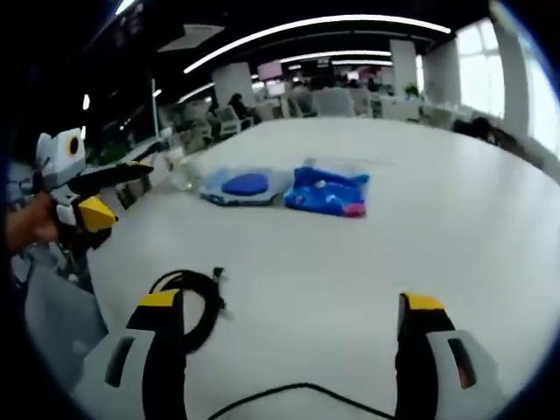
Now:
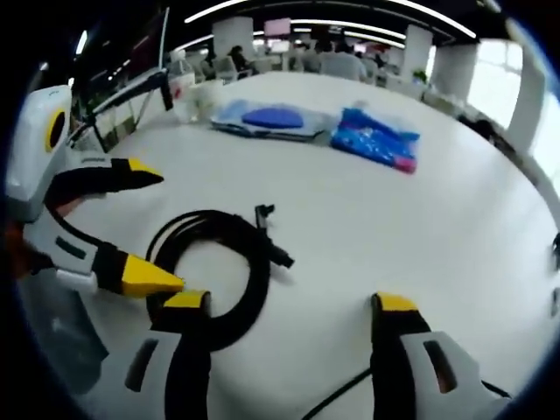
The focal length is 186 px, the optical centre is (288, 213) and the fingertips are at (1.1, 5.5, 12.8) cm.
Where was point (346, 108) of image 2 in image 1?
[297, 169]
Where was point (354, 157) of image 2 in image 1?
[306, 212]
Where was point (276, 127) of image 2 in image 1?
[246, 194]
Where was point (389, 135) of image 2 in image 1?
[342, 183]
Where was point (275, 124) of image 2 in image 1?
[245, 191]
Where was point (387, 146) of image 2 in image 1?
[337, 196]
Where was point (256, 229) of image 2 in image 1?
[212, 282]
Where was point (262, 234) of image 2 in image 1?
[215, 286]
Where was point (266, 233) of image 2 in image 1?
[217, 286]
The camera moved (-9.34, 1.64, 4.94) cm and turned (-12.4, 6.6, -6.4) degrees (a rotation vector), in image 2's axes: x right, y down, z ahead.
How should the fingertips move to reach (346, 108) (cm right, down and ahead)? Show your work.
Same point in image 1: (297, 169)
Lens distortion: too large to triangulate
Depth: about 23.4 cm
Right of the camera: about 8.6 cm
Down from the camera: about -15.4 cm
Offset = (right, down, depth) - fingertips = (8.6, -15.4, 23.4) - (1.1, 5.5, 12.8) = (7.5, -20.9, 10.6) cm
Between the fingers? no
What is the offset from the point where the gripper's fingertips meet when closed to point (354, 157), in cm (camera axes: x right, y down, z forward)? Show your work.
Same point in image 1: (306, 212)
Lens distortion: too large to triangulate
Depth: about 23.4 cm
Right of the camera: about 9.0 cm
Down from the camera: about -7.6 cm
Offset = (right, down, depth) - fingertips = (9.0, -7.6, 23.4) - (1.1, 5.5, 12.8) = (7.9, -13.1, 10.6) cm
Between the fingers? no
